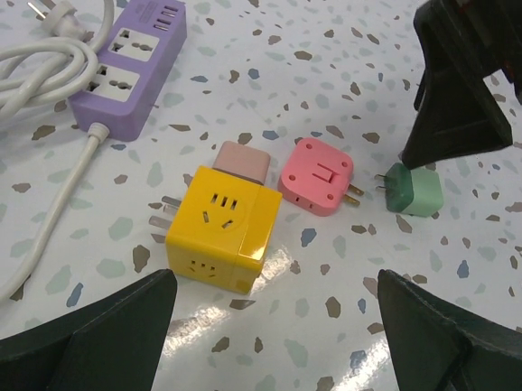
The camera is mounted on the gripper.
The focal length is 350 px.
If your gaze crosses the photo side to side and lands on the purple power strip later than the pink plug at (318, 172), which edge is it heading toward, right or left? Return JSON. Answer: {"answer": "left"}
If this photo were flipped left-to-right, would the pink plug appear to the right or left of the purple power strip? Return JSON. Answer: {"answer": "left"}
If the photo were flipped upside down, which of the pink plug or the purple power strip would end up nearer the top edge? Return JSON. Answer: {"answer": "the pink plug"}
